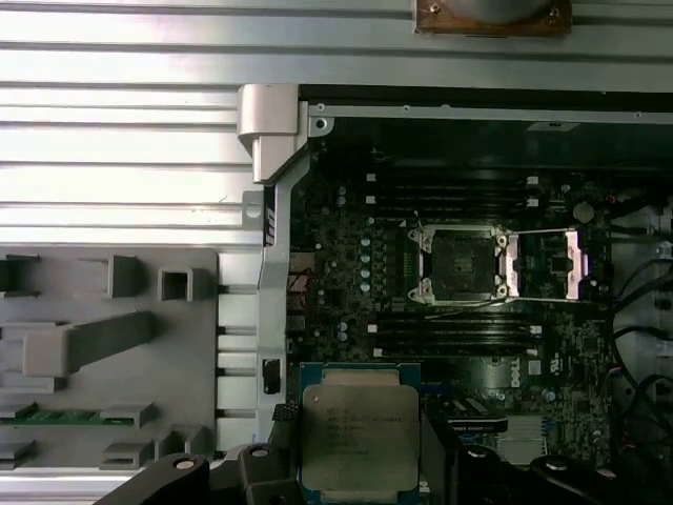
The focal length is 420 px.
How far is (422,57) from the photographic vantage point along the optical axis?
0.42 metres

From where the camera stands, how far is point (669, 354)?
398 millimetres

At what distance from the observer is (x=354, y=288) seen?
385mm

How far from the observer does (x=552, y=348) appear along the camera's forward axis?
0.39m

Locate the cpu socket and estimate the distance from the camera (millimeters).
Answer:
[464, 263], 387 millimeters

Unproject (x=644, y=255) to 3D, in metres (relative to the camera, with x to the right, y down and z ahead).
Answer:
(0.304, -0.002, 0.405)

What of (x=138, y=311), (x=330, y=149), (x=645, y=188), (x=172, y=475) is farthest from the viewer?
(x=645, y=188)

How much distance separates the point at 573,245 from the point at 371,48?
0.27 meters

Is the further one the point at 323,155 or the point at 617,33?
the point at 617,33

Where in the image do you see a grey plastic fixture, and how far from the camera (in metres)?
(105, 347), 0.313 metres

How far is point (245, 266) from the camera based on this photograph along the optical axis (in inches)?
15.97

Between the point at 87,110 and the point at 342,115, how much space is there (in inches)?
12.14

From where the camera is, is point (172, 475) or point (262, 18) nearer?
point (172, 475)

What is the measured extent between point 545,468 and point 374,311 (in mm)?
280

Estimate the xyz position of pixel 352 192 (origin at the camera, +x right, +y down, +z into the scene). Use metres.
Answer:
(0.017, -0.060, 0.387)

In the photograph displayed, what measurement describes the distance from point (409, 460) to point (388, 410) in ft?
0.06

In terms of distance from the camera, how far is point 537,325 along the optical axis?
0.38 metres

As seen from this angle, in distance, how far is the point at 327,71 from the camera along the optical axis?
16.37 inches

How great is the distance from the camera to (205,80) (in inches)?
16.28
